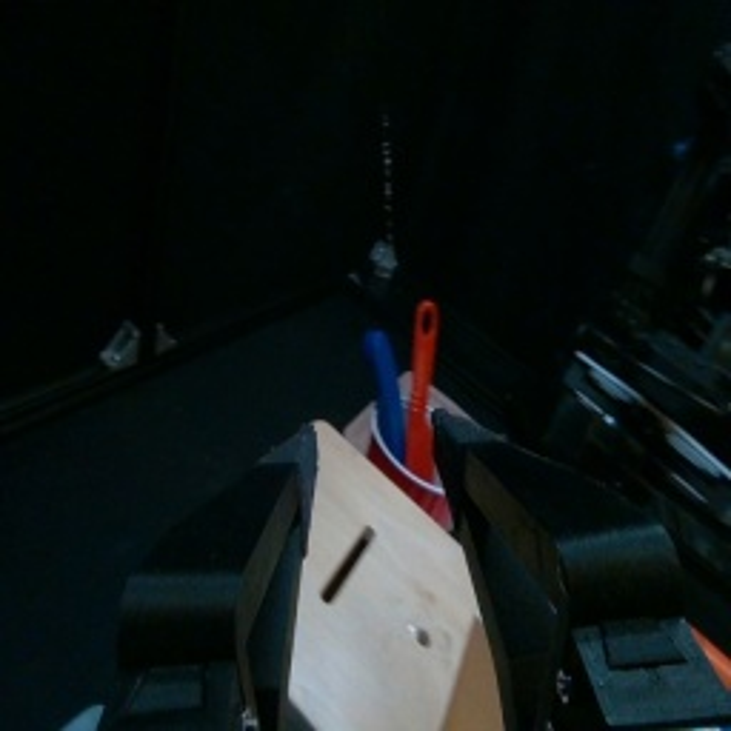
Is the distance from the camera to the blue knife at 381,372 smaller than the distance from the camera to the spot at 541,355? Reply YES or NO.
YES
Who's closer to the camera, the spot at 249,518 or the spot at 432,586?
the spot at 249,518
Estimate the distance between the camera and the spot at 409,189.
809 mm
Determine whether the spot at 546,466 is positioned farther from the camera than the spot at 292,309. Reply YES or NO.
NO
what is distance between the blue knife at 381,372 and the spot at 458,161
535 mm
